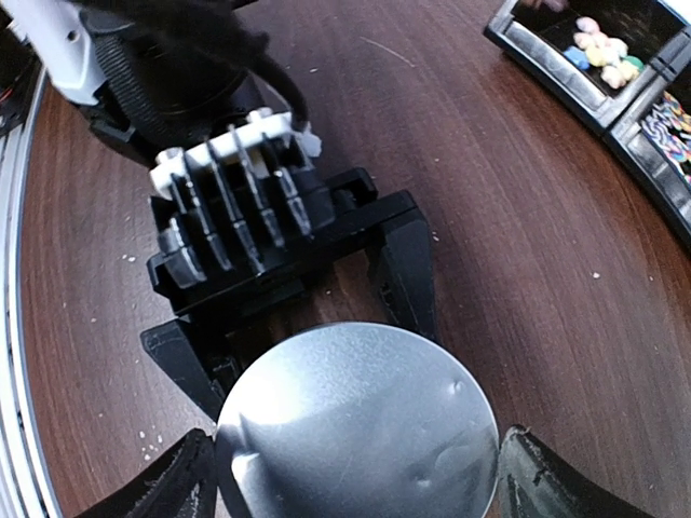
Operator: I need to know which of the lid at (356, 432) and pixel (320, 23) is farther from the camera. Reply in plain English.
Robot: Probably pixel (320, 23).
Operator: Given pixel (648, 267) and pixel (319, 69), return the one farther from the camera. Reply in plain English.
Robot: Pixel (319, 69) is the more distant one.
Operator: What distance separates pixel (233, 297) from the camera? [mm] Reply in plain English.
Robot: The depth is 156 mm.
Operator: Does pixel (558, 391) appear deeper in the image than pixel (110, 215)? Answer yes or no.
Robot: no
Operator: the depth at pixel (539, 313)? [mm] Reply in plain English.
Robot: Its depth is about 198 mm.
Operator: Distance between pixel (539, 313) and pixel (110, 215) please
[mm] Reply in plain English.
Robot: I get 298 mm.
